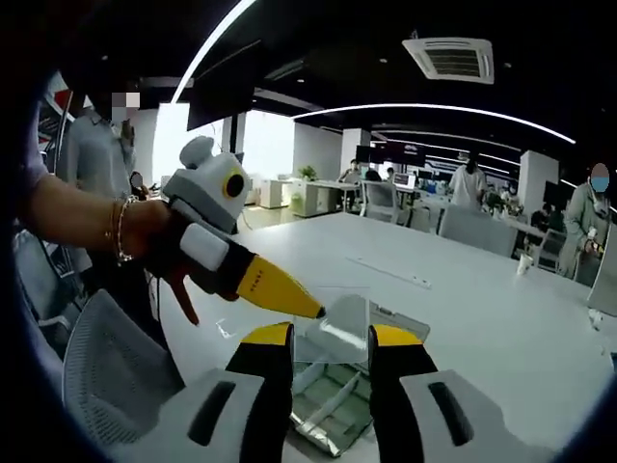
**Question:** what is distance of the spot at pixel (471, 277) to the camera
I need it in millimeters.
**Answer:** 568 mm

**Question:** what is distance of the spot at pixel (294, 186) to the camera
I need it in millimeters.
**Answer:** 4367 mm

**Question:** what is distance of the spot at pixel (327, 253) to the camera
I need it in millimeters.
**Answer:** 719 mm

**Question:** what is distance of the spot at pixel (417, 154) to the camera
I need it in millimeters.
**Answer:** 2513 mm

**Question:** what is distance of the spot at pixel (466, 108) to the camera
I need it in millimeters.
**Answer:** 2254 mm

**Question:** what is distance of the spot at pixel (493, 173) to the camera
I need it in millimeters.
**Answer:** 4363 mm

